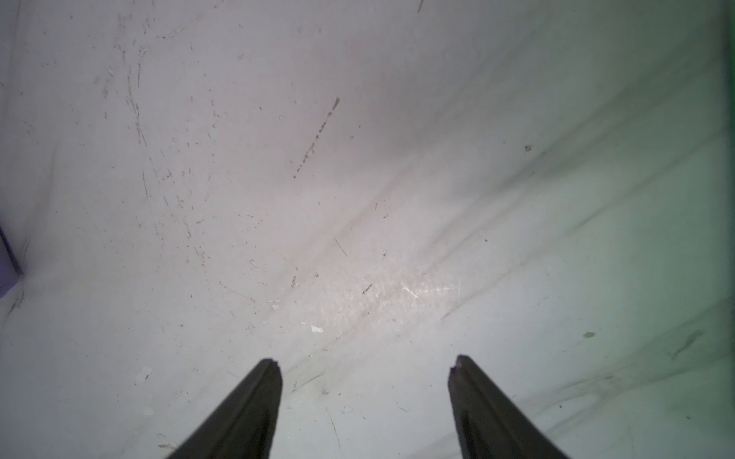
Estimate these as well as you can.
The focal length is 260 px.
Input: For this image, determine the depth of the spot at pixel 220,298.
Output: 0.213 m
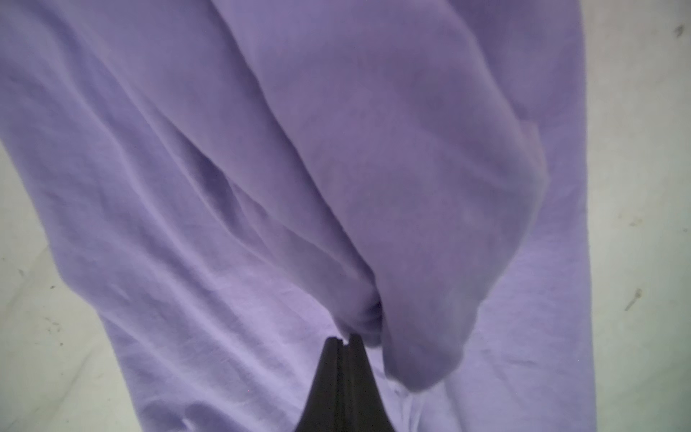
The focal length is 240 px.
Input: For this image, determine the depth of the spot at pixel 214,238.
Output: 0.118 m
